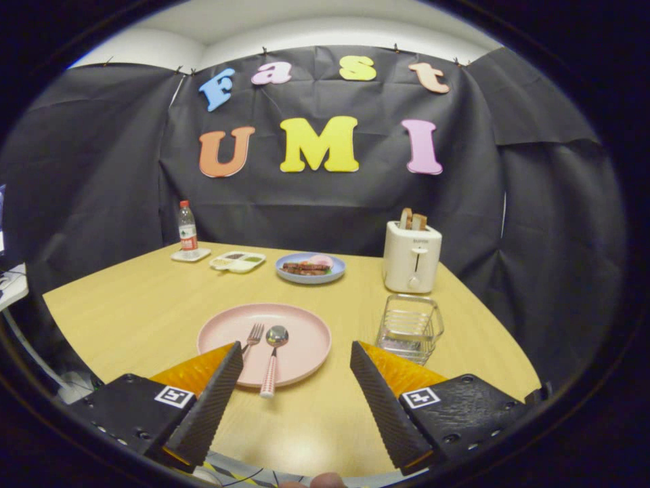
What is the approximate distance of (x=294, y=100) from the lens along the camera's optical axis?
2.631 ft

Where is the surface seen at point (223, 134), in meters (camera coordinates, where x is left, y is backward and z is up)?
(0.481, -0.850, 0.620)

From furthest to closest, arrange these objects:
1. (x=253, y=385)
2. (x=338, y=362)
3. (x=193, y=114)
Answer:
(x=193, y=114) → (x=338, y=362) → (x=253, y=385)

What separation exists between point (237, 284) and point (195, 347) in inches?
10.17

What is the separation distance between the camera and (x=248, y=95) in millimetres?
810

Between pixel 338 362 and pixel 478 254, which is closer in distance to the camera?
pixel 338 362

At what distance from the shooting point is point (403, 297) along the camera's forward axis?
0.946 feet

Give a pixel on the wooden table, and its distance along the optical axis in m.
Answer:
(137, 312), 0.307 m

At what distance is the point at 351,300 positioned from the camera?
47.6 cm

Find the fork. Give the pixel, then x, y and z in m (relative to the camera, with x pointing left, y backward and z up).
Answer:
(253, 336), at (0.112, -0.306, -0.170)

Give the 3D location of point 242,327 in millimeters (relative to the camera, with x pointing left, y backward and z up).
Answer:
(139, -329, -165)

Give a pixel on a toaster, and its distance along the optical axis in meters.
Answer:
[412, 255], 0.483 meters

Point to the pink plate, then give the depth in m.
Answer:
(299, 328), 0.345 m

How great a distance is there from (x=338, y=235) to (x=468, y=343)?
0.703m

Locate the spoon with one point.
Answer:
[273,356]

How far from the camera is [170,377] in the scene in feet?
0.223

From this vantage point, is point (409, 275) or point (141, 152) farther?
point (141, 152)

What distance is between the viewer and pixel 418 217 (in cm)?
55.6

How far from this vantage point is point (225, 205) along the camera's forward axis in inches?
36.36

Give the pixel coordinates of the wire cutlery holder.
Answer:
[409,328]

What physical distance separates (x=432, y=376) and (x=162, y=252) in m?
0.926

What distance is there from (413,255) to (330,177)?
544 mm

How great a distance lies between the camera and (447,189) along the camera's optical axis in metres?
0.821
